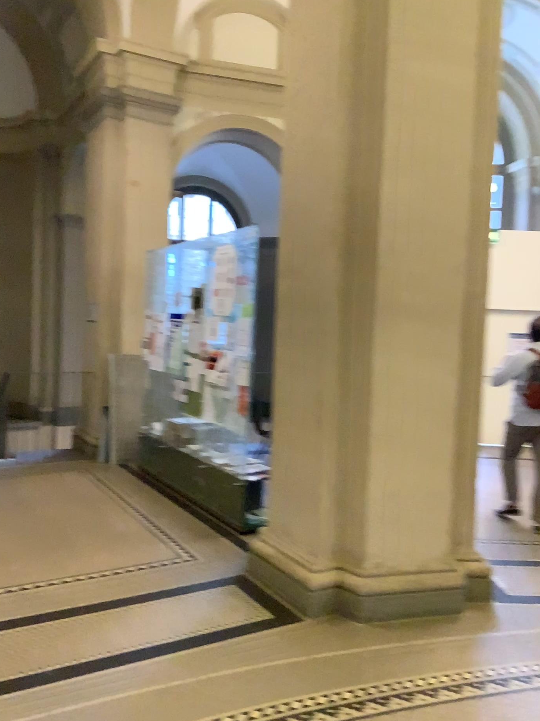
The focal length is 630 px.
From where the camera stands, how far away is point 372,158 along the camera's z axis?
3480mm

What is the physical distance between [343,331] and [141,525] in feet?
7.71

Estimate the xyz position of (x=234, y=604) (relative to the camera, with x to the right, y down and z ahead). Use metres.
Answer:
(-0.20, 1.39, 3.59)

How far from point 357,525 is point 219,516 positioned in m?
1.62

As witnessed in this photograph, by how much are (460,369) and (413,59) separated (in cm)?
183

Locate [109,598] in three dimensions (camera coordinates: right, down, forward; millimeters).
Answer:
(-920, 1355, 3590)

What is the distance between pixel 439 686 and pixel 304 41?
343 centimetres

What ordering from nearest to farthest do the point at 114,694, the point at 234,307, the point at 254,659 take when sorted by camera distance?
the point at 114,694 → the point at 254,659 → the point at 234,307

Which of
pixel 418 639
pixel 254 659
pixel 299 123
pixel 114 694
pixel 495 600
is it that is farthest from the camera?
pixel 495 600

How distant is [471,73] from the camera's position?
3.73m

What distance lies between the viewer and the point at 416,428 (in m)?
3.71

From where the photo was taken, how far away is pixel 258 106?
13.1 ft

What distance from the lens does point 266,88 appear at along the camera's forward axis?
4.01m

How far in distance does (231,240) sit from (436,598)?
2909mm

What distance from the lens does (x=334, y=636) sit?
3.27 meters

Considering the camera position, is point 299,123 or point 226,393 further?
point 226,393

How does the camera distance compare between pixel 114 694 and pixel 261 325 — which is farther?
pixel 261 325

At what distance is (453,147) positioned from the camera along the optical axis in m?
3.67

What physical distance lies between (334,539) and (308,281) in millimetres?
1492

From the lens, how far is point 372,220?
3.49 metres

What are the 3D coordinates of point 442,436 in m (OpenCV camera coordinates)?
(1.05, 0.47, 3.83)

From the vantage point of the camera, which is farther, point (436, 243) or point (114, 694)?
point (436, 243)

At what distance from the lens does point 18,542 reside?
172 inches
